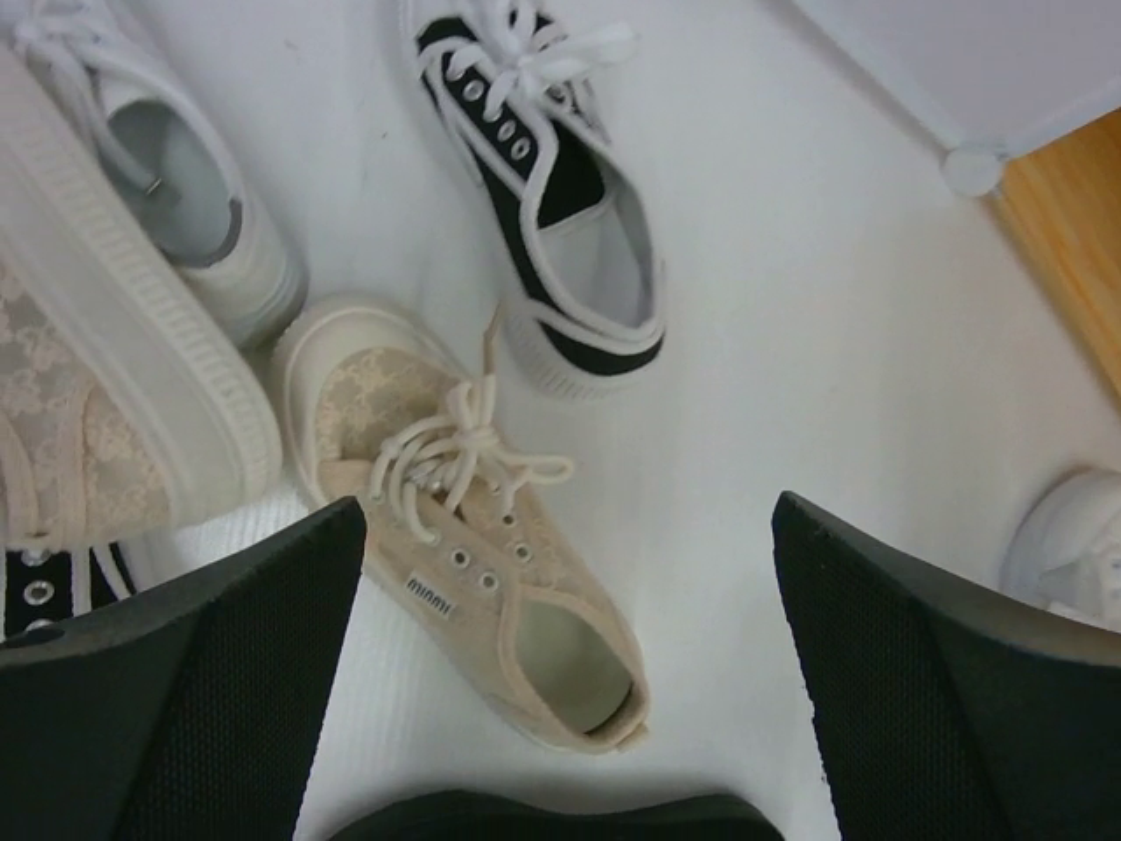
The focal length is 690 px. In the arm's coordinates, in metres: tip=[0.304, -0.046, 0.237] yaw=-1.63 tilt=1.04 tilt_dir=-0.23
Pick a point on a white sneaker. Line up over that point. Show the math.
White sneaker: pixel (126, 104)
Going straight down, the gripper lands at: (466, 515)
Offset right in the image ≈ -0.138 m
Offset up in the image ≈ 0.158 m
Image right, in the arm's axes = (cos(yaw), sin(yaw)) = (cos(-1.63), sin(-1.63)) = (-0.059, -0.998)
Image up, in the arm's axes = (-sin(yaw), cos(yaw)) = (0.998, -0.059)
Move = offset right × image right + offset up × image up = -0.138 × (-0.059, -0.998) + 0.158 × (0.998, -0.059) = (0.166, 0.128) m
Target = tip + move = (0.304, -0.046) + (0.166, 0.128) = (0.470, 0.082) m
Length of the move = √(0.166² + 0.128²) = 0.210 m
Lined up before moving (within 0.02 m)? 0.210 ≥ 0.02, so no
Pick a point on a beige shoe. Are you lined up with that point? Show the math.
Beige shoe: pixel (382, 419)
Going straight down, the gripper lands at: (466, 515)
Offset right in the image ≈ -0.037 m
Offset up in the image ≈ 0.043 m
Image right, in the arm's axes = (cos(yaw), sin(yaw)) = (cos(-1.63), sin(-1.63)) = (-0.059, -0.998)
Image up, in the arm's axes = (-sin(yaw), cos(yaw)) = (0.998, -0.059)
Move = offset right × image right + offset up × image up = -0.037 × (-0.059, -0.998) + 0.043 × (0.998, -0.059) = (0.045, 0.034) m
Target = tip + move = (0.304, -0.046) + (0.045, 0.034) = (0.349, -0.012) m
Length of the move = √(0.045² + 0.034²) = 0.056 m
Lined up (within 0.02 m)? 0.056 ≥ 0.02, so no
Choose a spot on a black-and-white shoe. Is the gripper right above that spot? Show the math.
Black-and-white shoe: pixel (500, 70)
Going straight down, the gripper lands at: (466, 515)
Offset right in the image ≈ 0.009 m
Offset up in the image ≈ 0.202 m
Image right, in the arm's axes = (cos(yaw), sin(yaw)) = (cos(-1.63), sin(-1.63)) = (-0.059, -0.998)
Image up, in the arm's axes = (-sin(yaw), cos(yaw)) = (0.998, -0.059)
Move = offset right × image right + offset up × image up = 0.009 × (-0.059, -0.998) + 0.202 × (0.998, -0.059) = (0.201, -0.021) m
Target = tip + move = (0.304, -0.046) + (0.201, -0.021) = (0.505, -0.067) m
Length of the move = √(0.201² + (-0.021)²) = 0.202 m
Lined up (within 0.02 m)? 0.202 ≥ 0.02, so no
